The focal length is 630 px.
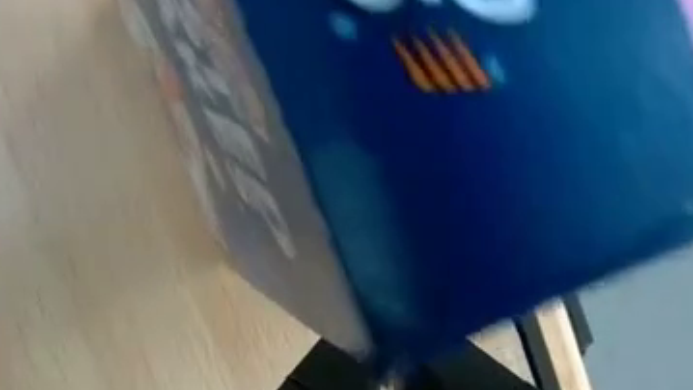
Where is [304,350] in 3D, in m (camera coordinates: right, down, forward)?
(-0.011, 0.041, 0.166)

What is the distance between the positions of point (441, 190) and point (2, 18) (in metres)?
0.134

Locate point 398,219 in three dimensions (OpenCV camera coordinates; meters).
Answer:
(0.005, 0.002, 0.060)

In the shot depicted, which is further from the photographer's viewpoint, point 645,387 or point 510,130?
point 645,387

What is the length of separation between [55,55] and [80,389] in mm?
81

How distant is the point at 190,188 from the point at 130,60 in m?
0.035

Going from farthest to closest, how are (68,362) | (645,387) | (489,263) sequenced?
(645,387) → (68,362) → (489,263)

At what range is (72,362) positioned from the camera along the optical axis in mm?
151

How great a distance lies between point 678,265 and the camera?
1.308m

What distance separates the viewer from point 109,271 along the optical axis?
0.505 feet

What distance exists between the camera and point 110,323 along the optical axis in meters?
0.154

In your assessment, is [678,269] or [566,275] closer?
[566,275]

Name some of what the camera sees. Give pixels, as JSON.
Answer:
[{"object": "blue box", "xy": [377, 333]}]

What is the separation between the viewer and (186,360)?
0.519ft

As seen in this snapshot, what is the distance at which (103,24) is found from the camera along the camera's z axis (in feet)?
0.513

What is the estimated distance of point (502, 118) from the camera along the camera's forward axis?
6.1cm

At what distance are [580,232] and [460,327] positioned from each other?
0.61 inches

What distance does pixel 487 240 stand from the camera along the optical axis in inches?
2.39
